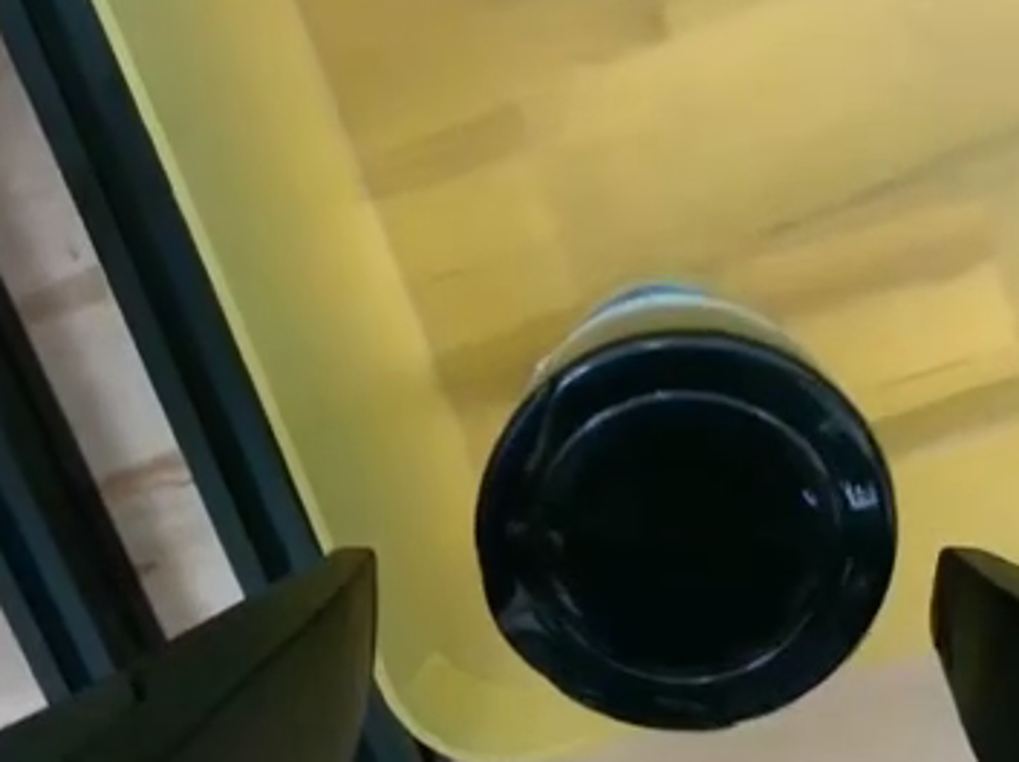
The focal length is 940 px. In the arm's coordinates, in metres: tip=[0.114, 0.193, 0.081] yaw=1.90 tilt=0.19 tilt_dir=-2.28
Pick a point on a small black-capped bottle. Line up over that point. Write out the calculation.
Small black-capped bottle: at (688, 520)
Where the gripper would land: (663, 585)
Error right in the image ≈ 0.003 m
Error up in the image ≈ 0.012 m
Image right, in the arm's axes = (cos(yaw), sin(yaw)) = (cos(1.90), sin(1.90)) = (-0.323, 0.946)
Image up, in the arm's axes = (-sin(yaw), cos(yaw)) = (-0.946, -0.323)
Move = error right × image right + error up × image up = 0.003 × (-0.323, 0.946) + 0.012 × (-0.946, -0.323) = (-0.012, -0.001) m
New position = tip + move = (0.114, 0.193) + (-0.012, -0.001) = (0.102, 0.192) m
Length of the move = √((-0.012)² + (-0.001)²) = 0.012 m
Lined up already (within 0.02 m)? 0.012 < 0.02, so yes
